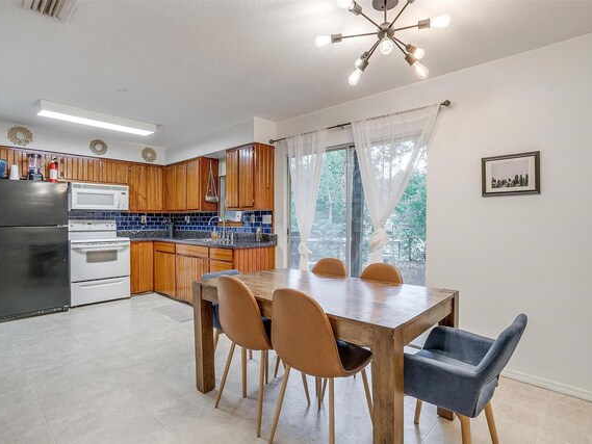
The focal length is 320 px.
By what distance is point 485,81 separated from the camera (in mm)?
2640

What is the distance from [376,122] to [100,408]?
326 cm

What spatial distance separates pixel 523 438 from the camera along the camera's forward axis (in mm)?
1792

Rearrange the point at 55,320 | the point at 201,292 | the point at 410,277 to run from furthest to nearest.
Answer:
1. the point at 55,320
2. the point at 410,277
3. the point at 201,292

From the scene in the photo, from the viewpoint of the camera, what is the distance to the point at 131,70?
2.81 m

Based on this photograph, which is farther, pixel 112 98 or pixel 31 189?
pixel 31 189

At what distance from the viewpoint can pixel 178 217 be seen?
6.18m

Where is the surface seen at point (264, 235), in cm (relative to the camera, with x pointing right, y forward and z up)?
(-42, 443, -18)

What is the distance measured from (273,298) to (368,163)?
207 cm

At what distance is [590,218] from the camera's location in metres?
2.20

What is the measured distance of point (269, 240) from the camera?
436 centimetres

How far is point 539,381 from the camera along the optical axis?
2388 millimetres

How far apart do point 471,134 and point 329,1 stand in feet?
5.37

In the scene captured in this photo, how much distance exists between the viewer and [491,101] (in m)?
2.61

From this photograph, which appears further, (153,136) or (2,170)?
(153,136)

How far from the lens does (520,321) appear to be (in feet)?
4.48

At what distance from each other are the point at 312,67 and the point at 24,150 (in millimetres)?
4245

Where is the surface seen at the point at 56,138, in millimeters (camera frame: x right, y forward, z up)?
(-3453, 4753, 1204)

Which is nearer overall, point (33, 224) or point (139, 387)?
point (139, 387)

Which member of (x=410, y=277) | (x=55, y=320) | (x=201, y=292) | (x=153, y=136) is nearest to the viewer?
(x=201, y=292)

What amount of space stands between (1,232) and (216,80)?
3.25 metres

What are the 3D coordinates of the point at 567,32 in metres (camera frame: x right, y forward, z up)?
(1.88, 2.18, 1.31)

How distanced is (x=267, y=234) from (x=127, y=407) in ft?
8.48
